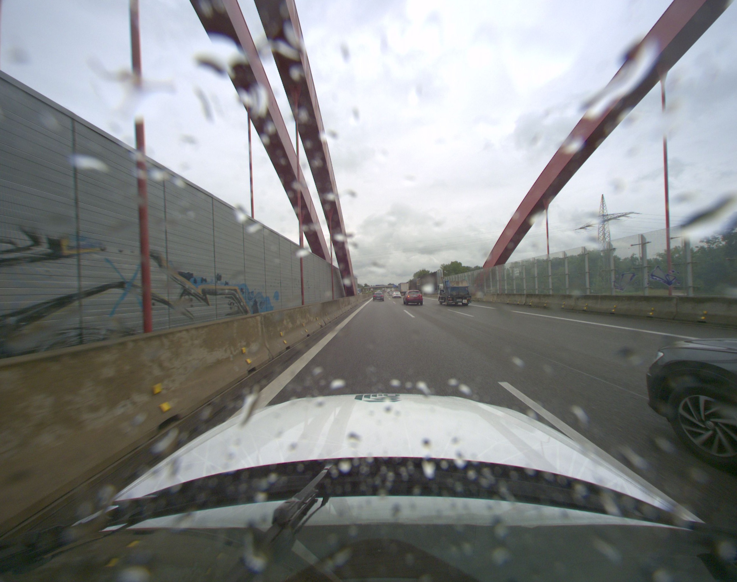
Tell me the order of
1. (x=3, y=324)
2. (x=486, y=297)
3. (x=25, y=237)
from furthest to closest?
(x=486, y=297)
(x=25, y=237)
(x=3, y=324)

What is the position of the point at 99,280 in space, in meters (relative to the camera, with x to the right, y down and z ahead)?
(-5.08, -0.17, 5.10)

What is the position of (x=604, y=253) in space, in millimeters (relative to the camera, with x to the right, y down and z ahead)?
(13925, -2155, 16624)

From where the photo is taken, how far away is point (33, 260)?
4144 millimetres

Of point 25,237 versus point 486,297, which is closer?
point 25,237

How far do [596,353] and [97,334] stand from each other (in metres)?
10.4

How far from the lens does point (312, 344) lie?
26.0 feet

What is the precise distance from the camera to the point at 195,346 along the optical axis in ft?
12.4

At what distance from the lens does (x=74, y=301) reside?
467 centimetres

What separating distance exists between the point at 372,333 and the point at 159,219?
6.85m

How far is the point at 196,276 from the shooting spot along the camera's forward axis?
25.8 ft

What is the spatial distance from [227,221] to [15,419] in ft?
29.1

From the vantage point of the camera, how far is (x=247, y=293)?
10.9m

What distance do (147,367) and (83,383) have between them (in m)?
0.64

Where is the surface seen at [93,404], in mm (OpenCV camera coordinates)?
(-2451, 995, 2412)

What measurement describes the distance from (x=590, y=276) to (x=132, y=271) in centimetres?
2314

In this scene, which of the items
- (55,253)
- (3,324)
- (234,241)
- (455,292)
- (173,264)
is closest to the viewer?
(3,324)

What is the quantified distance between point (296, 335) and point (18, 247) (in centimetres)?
532

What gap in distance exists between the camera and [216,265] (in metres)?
8.89

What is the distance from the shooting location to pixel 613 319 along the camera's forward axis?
1275 cm

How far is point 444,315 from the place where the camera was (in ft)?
55.2

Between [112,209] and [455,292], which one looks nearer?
[112,209]

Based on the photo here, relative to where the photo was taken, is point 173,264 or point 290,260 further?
point 290,260
